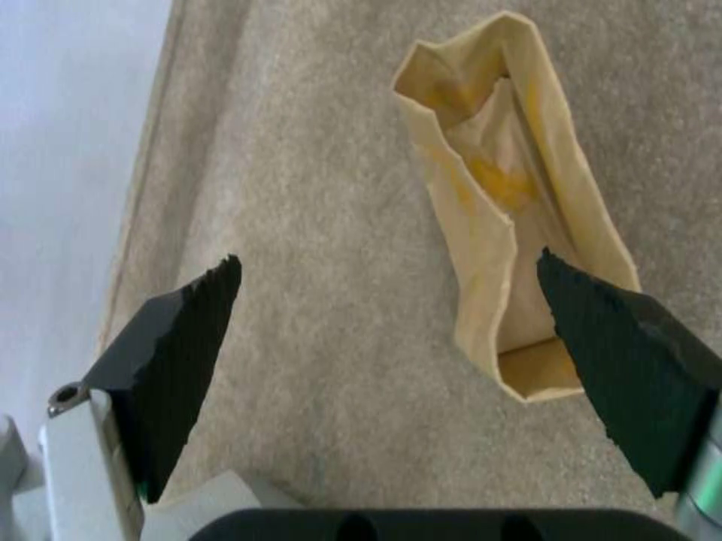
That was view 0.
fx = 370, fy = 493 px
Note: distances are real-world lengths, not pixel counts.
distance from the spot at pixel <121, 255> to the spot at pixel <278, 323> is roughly 30.8 cm
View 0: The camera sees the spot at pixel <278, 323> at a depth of 39.1 cm.
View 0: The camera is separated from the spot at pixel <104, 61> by 46.6 cm.
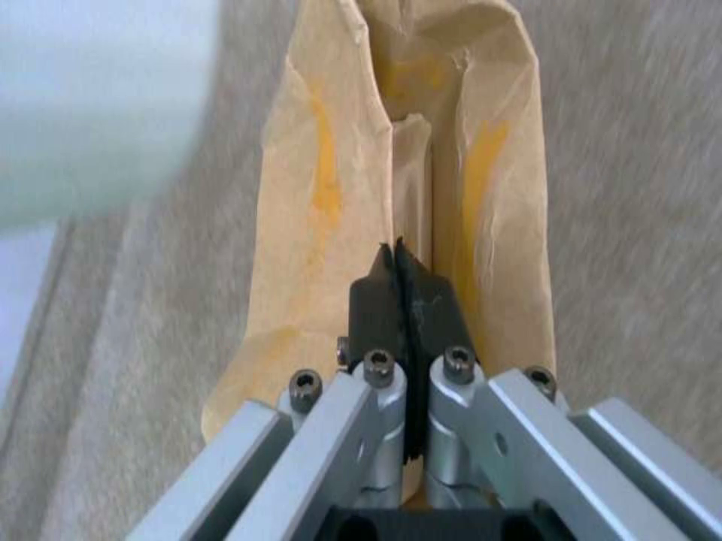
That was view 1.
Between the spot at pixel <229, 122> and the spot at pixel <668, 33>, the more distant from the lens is the spot at pixel <229, 122>.
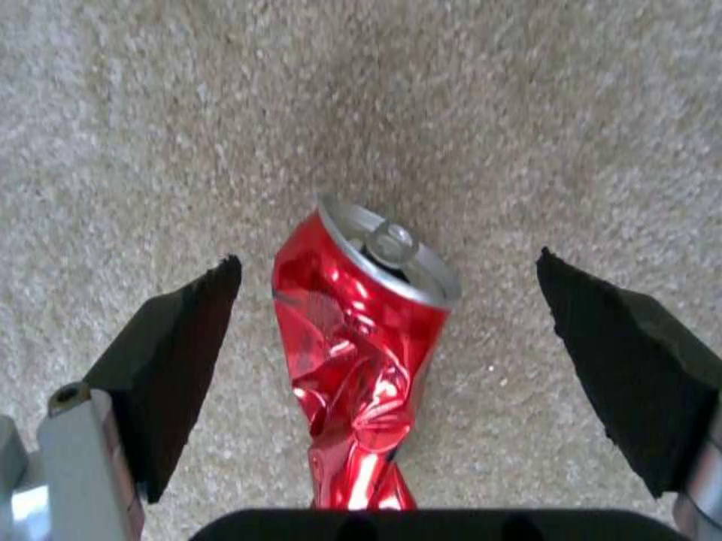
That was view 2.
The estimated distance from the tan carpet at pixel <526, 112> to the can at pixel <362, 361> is 9.5 cm.
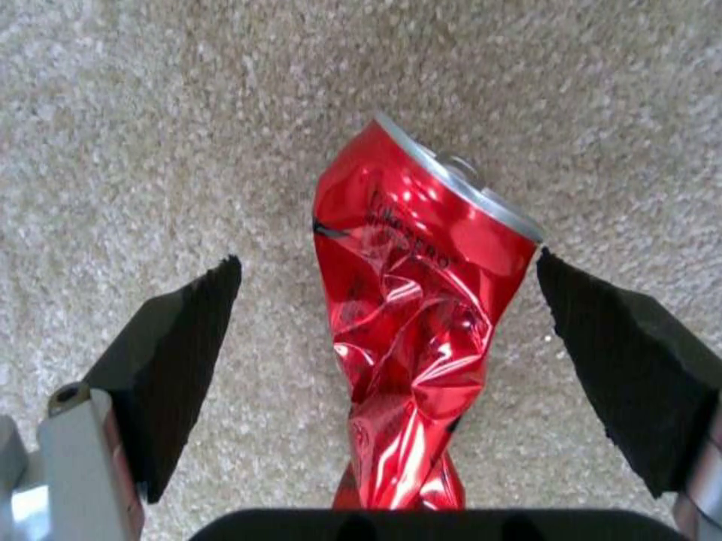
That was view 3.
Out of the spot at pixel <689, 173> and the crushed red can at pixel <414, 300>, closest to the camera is the crushed red can at pixel <414, 300>.
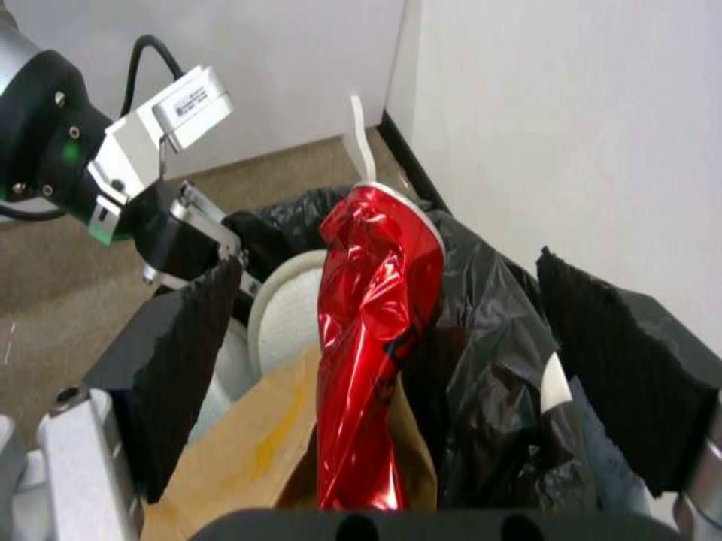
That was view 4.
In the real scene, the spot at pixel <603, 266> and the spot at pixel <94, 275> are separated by 85.1 cm, point to point.
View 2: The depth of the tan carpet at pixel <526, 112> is 13.9 cm.
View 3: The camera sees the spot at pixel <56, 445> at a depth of 6.3 cm.
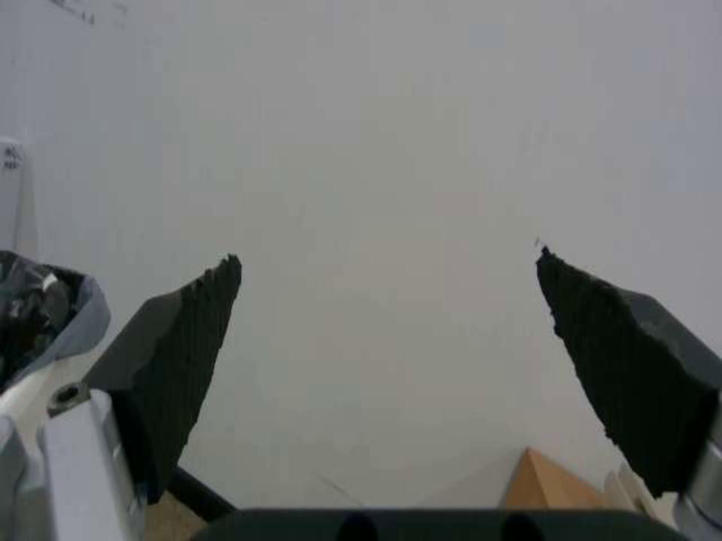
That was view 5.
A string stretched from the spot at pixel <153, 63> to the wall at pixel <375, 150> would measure 44.6 cm.
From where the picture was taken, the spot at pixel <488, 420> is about 63.6 cm away.
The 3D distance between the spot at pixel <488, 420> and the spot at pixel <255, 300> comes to 45.6 cm.
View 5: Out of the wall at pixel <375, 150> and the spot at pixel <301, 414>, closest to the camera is the wall at pixel <375, 150>.
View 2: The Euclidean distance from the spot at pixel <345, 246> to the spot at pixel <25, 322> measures 16.6 cm.
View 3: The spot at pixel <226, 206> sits 14.0 cm from the camera.
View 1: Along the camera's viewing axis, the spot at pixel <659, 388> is 24.3 cm out.
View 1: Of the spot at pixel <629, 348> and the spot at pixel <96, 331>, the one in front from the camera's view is the spot at pixel <629, 348>.
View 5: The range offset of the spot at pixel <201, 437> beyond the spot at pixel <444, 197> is 16.6 cm.
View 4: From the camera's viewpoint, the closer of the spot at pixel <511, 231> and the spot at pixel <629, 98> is the spot at pixel <629, 98>.
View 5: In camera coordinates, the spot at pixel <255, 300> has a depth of 70.2 cm.
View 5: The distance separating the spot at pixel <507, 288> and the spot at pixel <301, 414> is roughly 41.7 cm.
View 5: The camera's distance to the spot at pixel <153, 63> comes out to 68.7 cm.
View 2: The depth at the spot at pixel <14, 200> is 15.2 cm.
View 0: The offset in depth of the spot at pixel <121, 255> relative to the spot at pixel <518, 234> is 27.4 cm.
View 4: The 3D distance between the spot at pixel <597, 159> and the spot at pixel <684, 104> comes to 10.6 cm.
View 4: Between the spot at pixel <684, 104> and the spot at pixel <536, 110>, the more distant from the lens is the spot at pixel <536, 110>.
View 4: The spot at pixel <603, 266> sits 53.7 cm from the camera.
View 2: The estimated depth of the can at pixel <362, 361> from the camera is 11.5 cm.
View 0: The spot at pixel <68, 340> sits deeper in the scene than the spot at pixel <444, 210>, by 24.3 cm.
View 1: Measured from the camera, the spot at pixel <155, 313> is 47.0 cm away.
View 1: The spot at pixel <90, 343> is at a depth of 51.7 cm.
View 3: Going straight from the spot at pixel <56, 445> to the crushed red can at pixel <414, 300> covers 7.6 cm.
